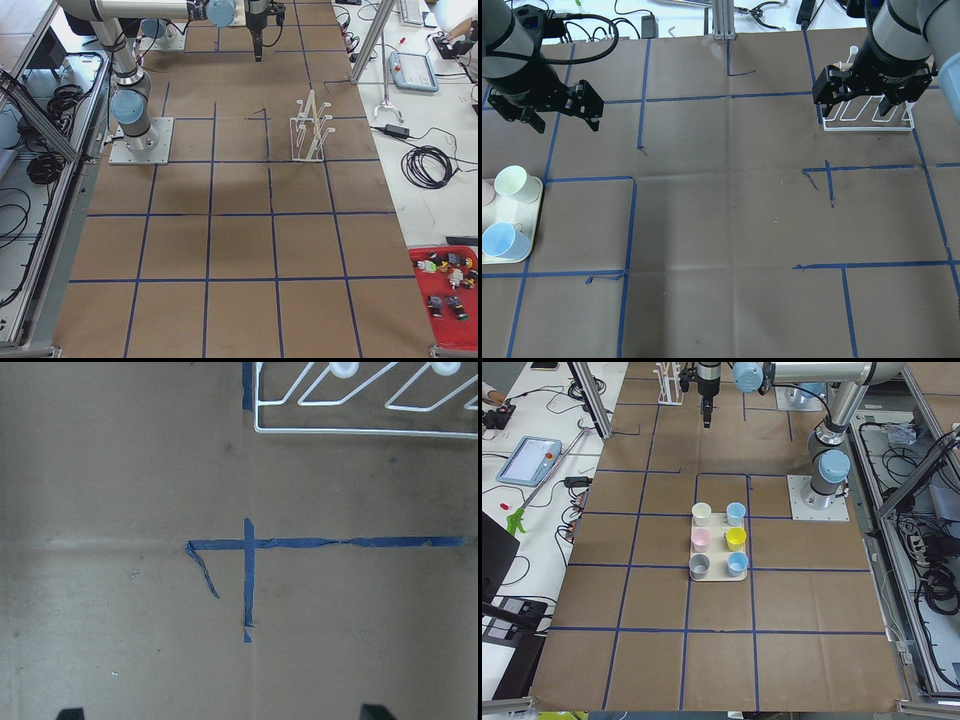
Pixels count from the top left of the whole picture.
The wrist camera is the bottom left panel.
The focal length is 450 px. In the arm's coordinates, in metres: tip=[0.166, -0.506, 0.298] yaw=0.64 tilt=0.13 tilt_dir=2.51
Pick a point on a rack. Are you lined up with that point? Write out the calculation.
Rack: pixel (374, 381)
Spot straight below the gripper: (211, 615)
Offset right in the image ~ 0.166 m
Offset up in the image ~ 0.229 m
Image right, in the arm's axes = (cos(yaw), sin(yaw)) = (cos(0.64), sin(0.64)) = (0.802, 0.597)
Image up, in the arm's axes = (-sin(yaw), cos(yaw)) = (-0.597, 0.802)
Move = offset right * image right + offset up * image up = 0.166 * (0.802, 0.597) + 0.229 * (-0.597, 0.802) = (-0.004, 0.283) m
New position = tip + move = (0.166, -0.506) + (-0.004, 0.283) = (0.162, -0.223) m
Length of the move = sqrt((-0.004)**2 + 0.283**2) = 0.283 m
Lined up (within 0.02 m)? 0.283 >= 0.02, so no
